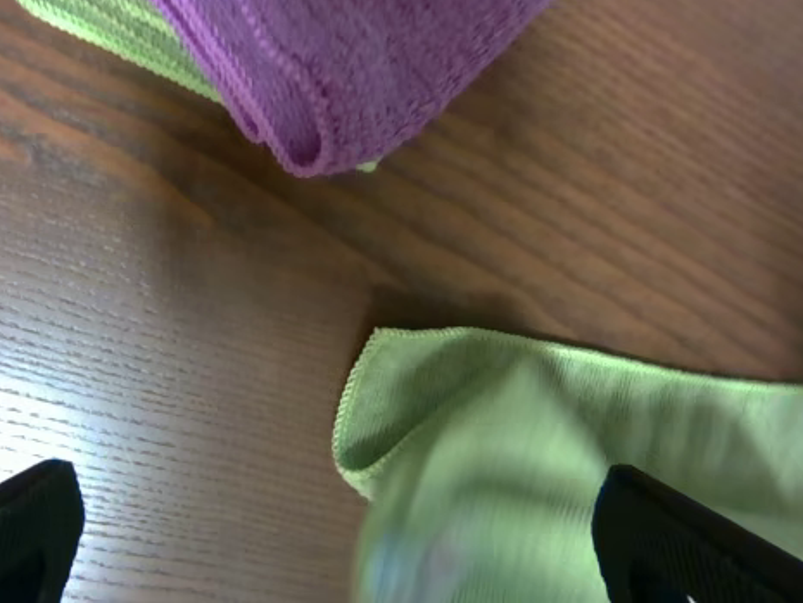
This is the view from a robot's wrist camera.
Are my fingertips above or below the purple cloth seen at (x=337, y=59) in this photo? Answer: Below
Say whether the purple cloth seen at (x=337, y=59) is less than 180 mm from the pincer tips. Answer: Yes
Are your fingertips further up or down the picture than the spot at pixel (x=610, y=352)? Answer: Down
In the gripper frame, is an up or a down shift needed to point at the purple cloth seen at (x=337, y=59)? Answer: Up
